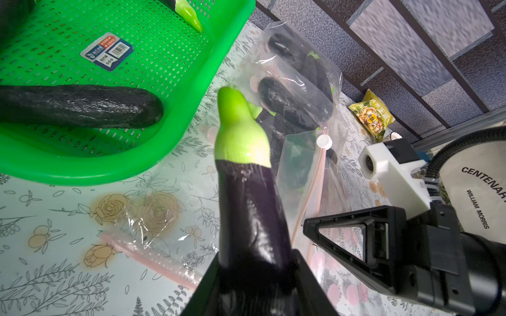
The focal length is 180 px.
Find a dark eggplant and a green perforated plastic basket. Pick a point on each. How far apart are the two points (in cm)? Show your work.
Dark eggplant: pixel (101, 107), depth: about 17.0 cm
Green perforated plastic basket: pixel (171, 66), depth: about 27.1 cm
Gap in the image plane: about 8.7 cm
Depth gap = 27.1 - 17.0 = 10.1 cm
Distance = sqrt(gap in the image plane^2 + depth gap^2) = sqrt(8.7^2 + 10.1^2) = 13.3 cm
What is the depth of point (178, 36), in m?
0.30
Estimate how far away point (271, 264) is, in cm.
6.7
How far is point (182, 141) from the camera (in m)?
0.24
